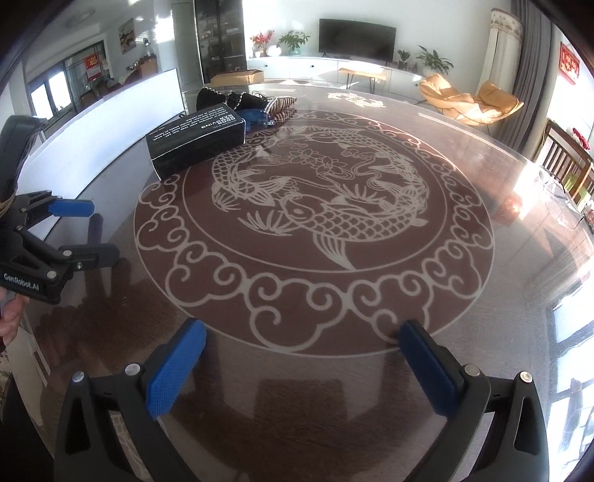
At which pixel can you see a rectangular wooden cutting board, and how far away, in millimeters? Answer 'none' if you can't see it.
none
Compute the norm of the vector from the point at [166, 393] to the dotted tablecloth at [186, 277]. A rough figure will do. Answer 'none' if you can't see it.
none
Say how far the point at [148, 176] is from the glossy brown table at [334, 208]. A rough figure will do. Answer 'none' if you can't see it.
209 millimetres.
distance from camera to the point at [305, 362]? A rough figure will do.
104 millimetres.
